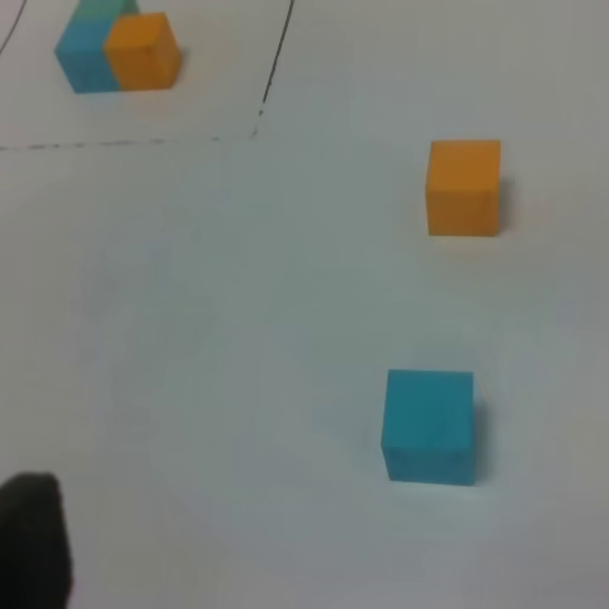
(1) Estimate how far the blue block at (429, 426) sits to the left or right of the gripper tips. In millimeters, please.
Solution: Right: 51 millimetres
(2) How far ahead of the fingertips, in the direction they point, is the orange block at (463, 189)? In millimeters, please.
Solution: 327 millimetres
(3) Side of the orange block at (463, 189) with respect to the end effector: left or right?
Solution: Right
